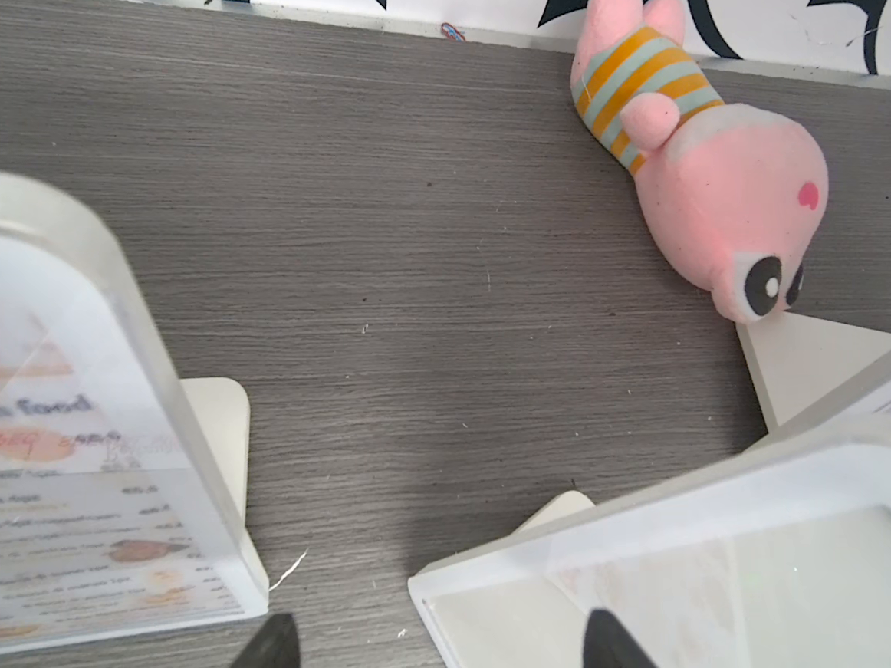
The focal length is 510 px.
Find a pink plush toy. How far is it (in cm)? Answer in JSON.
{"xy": [727, 166], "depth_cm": 27.5}
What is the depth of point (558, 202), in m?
0.345
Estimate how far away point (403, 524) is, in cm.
25.9
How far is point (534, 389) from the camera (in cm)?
29.7
